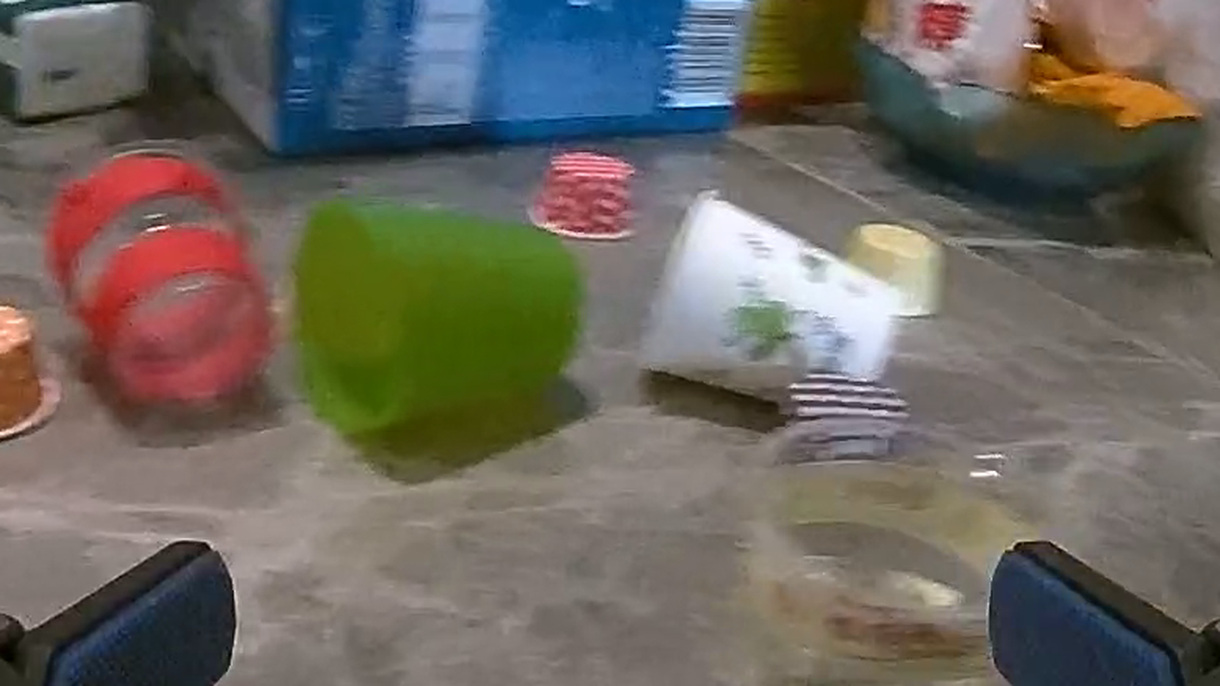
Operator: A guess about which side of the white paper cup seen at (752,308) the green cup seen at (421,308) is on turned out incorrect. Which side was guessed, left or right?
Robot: Right
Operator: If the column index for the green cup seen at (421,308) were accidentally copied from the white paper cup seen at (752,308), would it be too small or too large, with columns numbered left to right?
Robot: Too large
